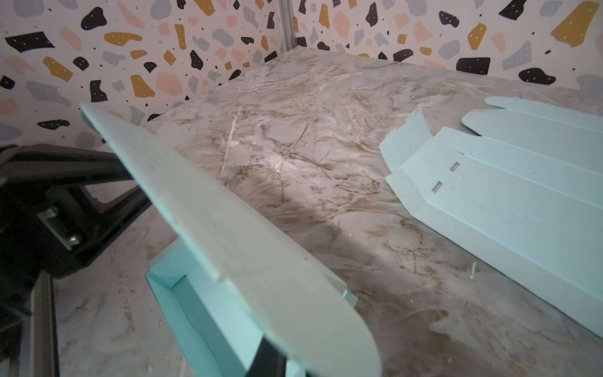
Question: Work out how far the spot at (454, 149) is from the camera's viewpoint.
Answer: 28.6 cm

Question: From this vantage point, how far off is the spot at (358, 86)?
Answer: 45.0 cm

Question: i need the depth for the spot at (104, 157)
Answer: 14.3 cm

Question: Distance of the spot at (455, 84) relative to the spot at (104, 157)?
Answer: 52.7 cm

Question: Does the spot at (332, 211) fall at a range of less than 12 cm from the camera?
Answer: No

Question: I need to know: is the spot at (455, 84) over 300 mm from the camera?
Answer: Yes

